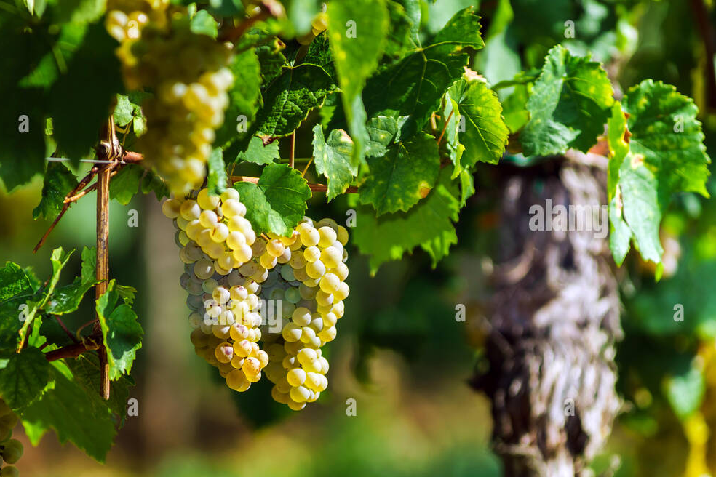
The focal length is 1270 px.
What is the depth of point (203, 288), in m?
0.790
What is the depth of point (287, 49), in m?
0.773
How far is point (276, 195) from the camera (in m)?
0.780
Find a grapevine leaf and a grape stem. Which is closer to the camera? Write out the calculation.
Grapevine leaf: at (650, 164), depth ≈ 89.2 cm
Grape stem: at (101, 238), depth ≈ 76.8 cm
Compare the depths: 76.8 < 89.2
Closer to the camera: grape stem
